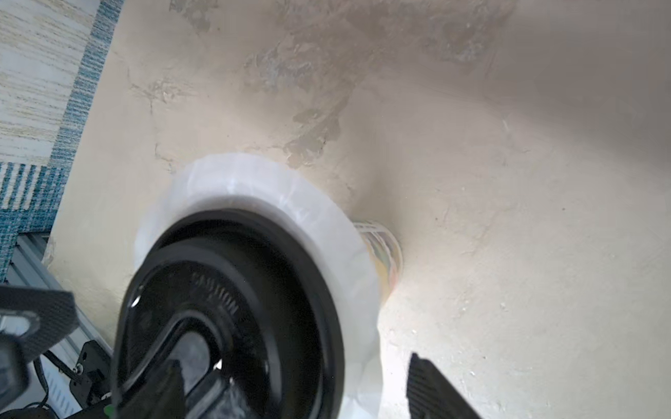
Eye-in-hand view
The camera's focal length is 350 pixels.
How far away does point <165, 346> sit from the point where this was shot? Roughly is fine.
11 centimetres.
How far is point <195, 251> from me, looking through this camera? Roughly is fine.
11 centimetres.
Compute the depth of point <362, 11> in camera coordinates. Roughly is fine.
29 centimetres.
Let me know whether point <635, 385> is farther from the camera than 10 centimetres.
Yes.
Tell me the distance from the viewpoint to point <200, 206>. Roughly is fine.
14 centimetres.
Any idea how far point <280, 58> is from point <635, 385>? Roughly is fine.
33 centimetres.
